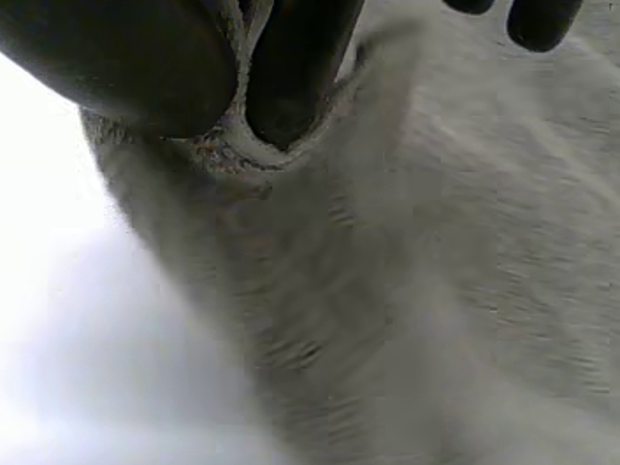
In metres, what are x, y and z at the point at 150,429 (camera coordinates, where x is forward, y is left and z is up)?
(0.155, 0.036, -0.044)

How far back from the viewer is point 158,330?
16.6cm

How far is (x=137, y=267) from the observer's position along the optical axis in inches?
6.71

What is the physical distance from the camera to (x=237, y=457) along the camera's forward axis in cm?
16.3

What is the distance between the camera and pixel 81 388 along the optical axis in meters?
0.151

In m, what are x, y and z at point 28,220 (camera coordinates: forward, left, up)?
(0.164, 0.068, 0.003)

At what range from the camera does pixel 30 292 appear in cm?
15.6

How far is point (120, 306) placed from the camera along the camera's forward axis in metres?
0.164

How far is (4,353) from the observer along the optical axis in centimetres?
14.7

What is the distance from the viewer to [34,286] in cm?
15.7

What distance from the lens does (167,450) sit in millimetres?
155

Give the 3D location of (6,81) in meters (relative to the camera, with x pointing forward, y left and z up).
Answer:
(0.179, 0.082, 0.041)
